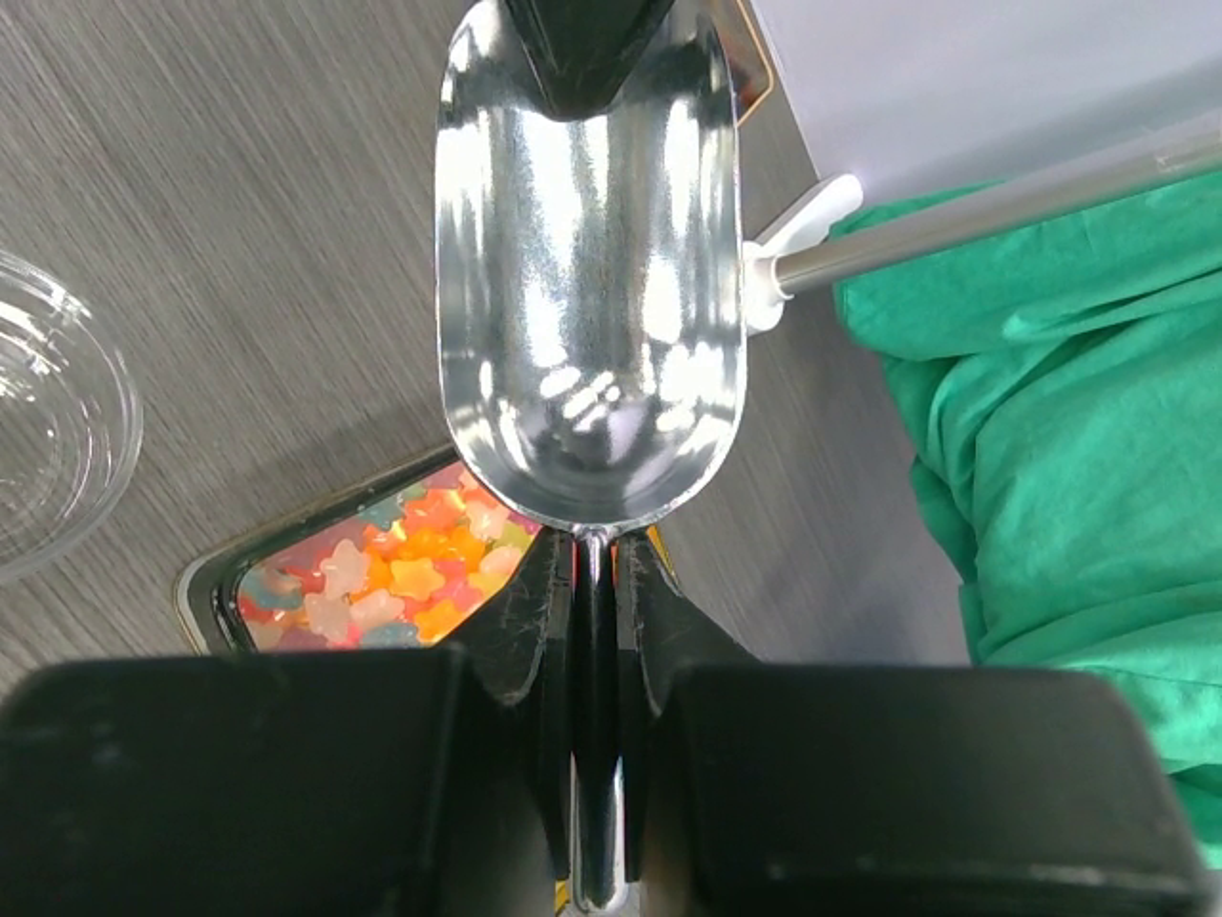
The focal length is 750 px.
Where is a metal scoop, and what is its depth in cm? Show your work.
Pixel: (592, 335)
Endpoints: (465, 459), (728, 447)
Apparent size = sqrt((728 - 465)^2 + (459 - 447)^2) = 263 px
Physical size: about 4.9 cm
Distance = focal length * physical size / apparent size = 750 * 4.9 / 263 = 14.0 cm
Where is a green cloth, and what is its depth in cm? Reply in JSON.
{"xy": [1051, 352], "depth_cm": 39.9}
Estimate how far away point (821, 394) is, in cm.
55.2
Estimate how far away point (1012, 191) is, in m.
0.351
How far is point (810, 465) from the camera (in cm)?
52.7
